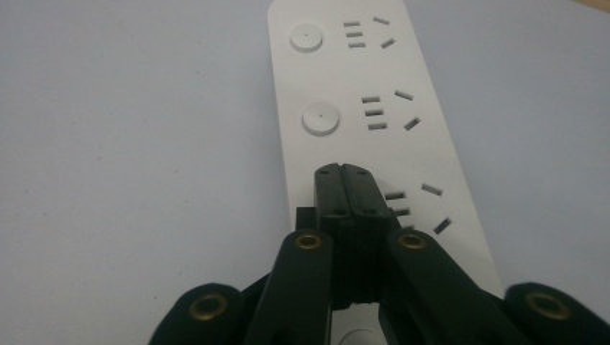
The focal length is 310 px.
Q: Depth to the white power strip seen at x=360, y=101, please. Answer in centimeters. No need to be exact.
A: 13 cm, roughly.
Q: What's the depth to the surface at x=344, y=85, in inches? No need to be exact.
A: The camera is 5 in from the surface at x=344, y=85.
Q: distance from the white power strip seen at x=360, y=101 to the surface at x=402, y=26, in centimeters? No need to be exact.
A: 5 cm or so.
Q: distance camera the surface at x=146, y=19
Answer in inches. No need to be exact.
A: The surface at x=146, y=19 sits about 7 in away.
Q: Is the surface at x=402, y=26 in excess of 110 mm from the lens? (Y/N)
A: Y
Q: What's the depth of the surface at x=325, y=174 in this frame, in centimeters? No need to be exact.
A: Roughly 9 cm.
